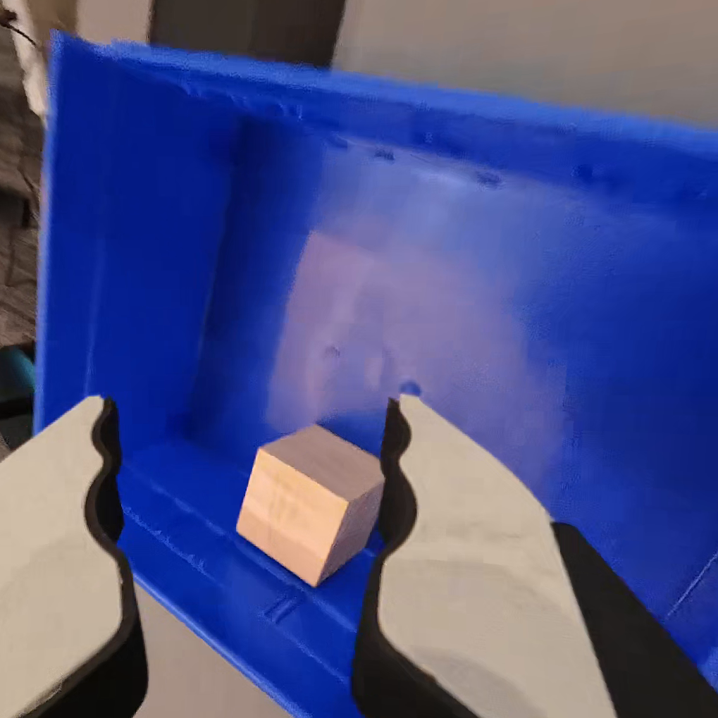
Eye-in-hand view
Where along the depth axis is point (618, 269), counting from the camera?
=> Point (618, 269) sits about 23.4 centimeters away.
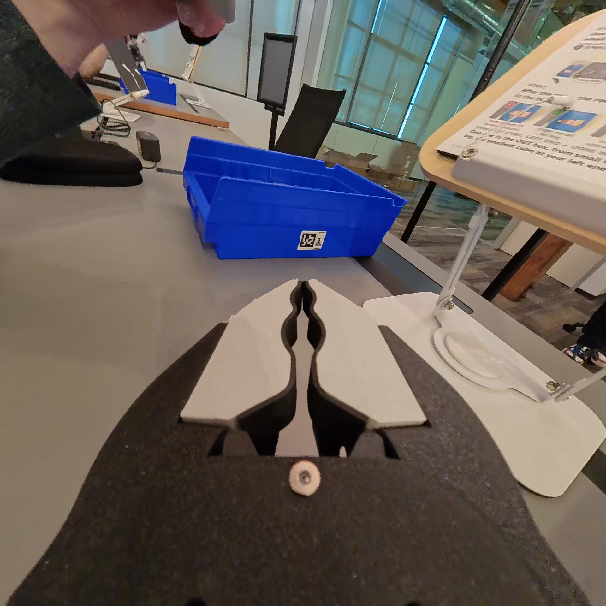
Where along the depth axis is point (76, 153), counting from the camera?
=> Point (76, 153) sits about 39.4 centimeters away.
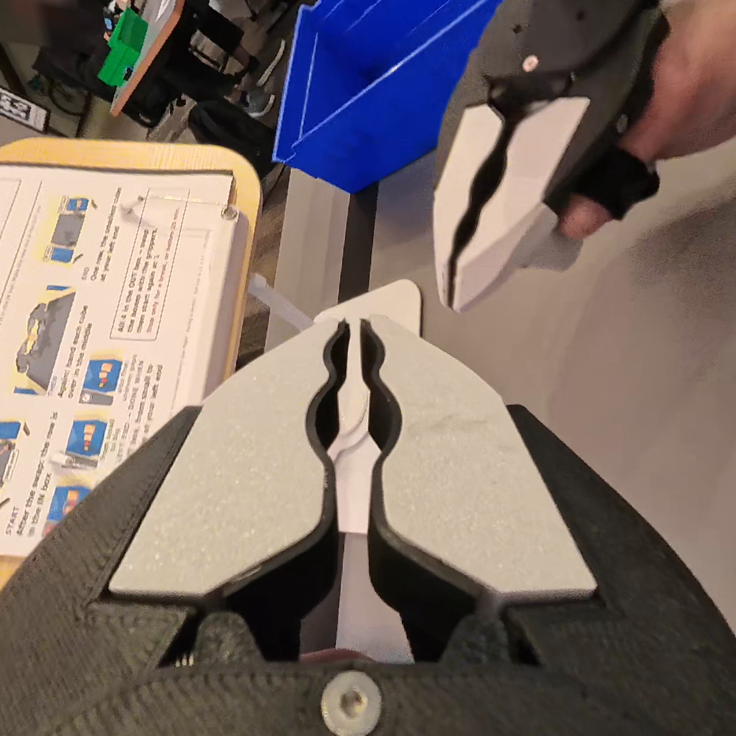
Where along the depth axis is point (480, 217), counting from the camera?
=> Point (480, 217) sits about 20.8 centimeters away.
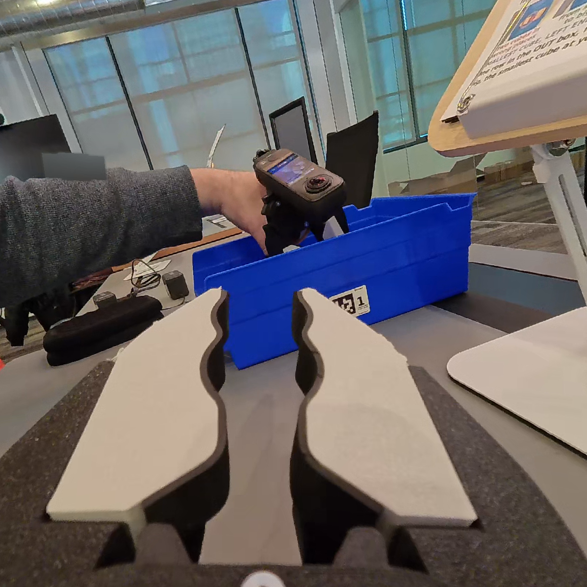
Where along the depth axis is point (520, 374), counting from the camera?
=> Point (520, 374) sits about 27.8 centimeters away.
